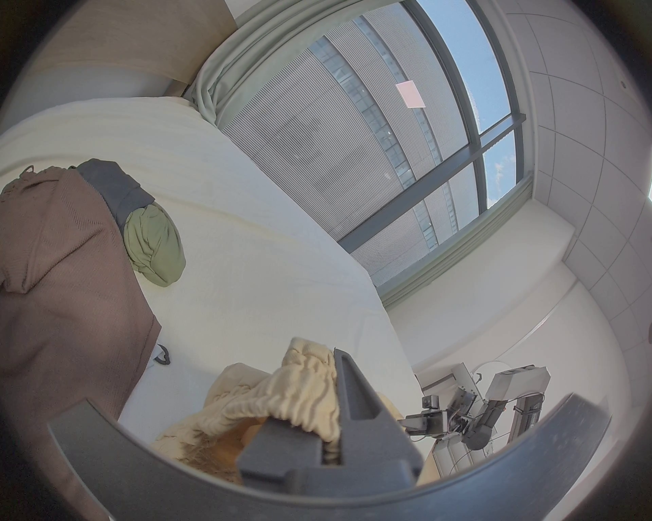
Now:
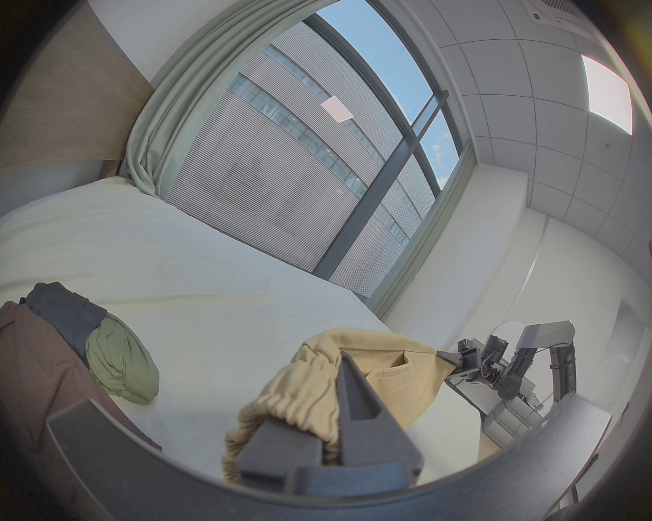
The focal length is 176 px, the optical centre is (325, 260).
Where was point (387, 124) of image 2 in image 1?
[456, 125]
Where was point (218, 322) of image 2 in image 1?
[244, 249]
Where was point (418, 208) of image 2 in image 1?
[458, 218]
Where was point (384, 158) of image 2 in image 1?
[442, 157]
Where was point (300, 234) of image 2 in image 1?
[336, 203]
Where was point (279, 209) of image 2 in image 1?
[325, 172]
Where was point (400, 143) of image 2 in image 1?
[463, 149]
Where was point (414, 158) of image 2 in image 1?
[472, 168]
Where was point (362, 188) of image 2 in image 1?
[410, 180]
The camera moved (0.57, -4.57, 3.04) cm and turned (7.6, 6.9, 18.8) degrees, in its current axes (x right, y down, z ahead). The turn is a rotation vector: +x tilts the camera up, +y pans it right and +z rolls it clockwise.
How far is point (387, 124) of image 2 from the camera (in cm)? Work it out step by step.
Same point in image 1: (456, 125)
Lens distortion: too large to triangulate
Estimated depth: about 129.2 cm
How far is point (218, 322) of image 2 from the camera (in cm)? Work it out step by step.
Same point in image 1: (244, 249)
Lens distortion: too large to triangulate
Estimated depth: about 36.3 cm
